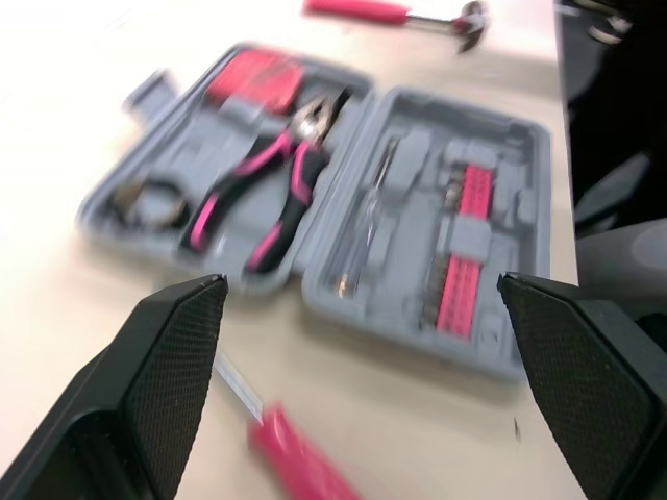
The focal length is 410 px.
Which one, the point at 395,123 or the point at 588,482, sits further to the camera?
the point at 395,123

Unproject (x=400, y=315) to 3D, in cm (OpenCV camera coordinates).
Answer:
(3.2, 3.1, 19.7)

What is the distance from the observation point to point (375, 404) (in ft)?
0.594

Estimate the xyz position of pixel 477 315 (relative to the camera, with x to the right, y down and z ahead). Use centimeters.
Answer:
(7.1, 3.2, 20.2)

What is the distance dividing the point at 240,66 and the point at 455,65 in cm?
19.0

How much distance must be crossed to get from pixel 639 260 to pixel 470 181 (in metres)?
0.236

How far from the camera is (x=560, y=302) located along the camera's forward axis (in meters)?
0.077

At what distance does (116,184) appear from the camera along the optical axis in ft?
0.760

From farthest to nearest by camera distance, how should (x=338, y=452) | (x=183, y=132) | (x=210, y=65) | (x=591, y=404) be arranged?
(x=210, y=65) > (x=183, y=132) > (x=338, y=452) > (x=591, y=404)

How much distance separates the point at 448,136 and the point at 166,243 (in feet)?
0.643

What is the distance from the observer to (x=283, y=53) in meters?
0.316

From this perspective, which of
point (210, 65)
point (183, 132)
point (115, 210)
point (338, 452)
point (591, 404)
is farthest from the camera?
point (210, 65)

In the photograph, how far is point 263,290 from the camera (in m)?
0.197

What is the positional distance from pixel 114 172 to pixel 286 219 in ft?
0.350

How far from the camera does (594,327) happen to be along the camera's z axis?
6.8 centimetres

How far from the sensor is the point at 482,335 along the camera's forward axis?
196 millimetres

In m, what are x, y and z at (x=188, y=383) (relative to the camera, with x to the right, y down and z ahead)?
(-0.027, 0.025, 0.076)

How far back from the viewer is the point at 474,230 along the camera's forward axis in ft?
0.741

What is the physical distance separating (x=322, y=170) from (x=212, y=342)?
0.172 metres

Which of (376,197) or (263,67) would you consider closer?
(376,197)

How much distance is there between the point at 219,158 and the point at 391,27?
0.251m

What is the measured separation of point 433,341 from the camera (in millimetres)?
184
